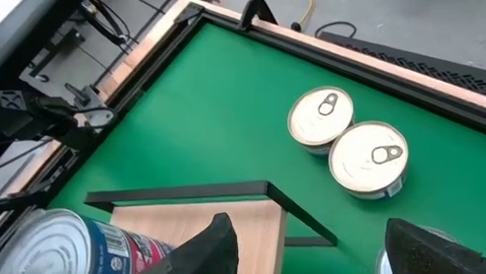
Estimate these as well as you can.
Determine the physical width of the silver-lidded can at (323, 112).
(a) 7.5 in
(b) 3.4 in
(b)
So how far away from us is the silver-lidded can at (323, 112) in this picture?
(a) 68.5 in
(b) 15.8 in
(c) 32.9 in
(b)
